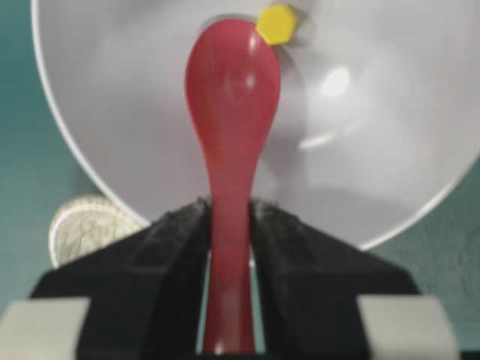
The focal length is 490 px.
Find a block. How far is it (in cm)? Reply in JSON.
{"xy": [277, 25], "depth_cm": 18.8}
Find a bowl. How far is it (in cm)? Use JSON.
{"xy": [360, 150], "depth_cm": 18.5}
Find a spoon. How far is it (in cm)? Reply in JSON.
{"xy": [233, 98], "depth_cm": 18.1}
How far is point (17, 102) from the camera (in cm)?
25.8
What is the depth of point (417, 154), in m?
0.165
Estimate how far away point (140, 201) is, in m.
0.177
